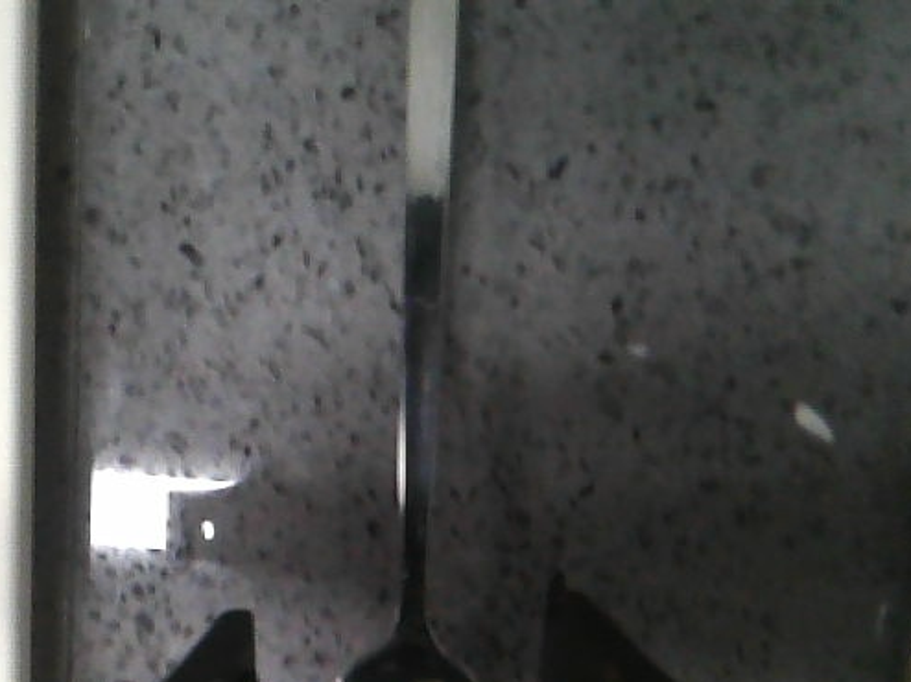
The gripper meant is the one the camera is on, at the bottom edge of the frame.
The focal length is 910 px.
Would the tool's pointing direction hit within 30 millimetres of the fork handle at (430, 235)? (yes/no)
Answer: no
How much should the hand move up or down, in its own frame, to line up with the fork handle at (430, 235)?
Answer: Up: 1.9 inches.
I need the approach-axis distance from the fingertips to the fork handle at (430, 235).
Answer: Roughly 2.0 inches.
